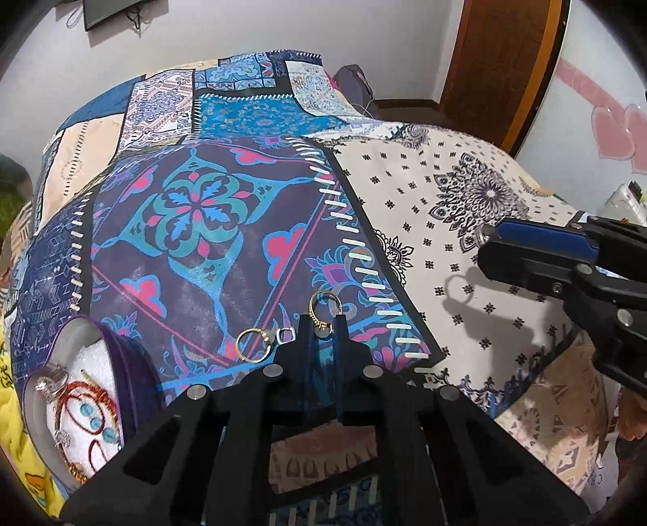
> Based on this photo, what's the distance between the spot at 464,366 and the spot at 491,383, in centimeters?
Best guess: 2.0 cm.
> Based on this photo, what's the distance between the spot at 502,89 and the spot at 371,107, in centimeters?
Best guess: 95.7 cm.
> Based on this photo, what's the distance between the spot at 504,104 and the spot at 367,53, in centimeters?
Best guess: 95.8 cm.
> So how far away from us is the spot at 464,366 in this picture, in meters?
Roughly 0.118 m.
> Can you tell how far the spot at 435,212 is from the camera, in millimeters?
182 mm from the camera.
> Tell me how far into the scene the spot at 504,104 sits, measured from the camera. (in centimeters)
Somewhere near 105.1 cm.
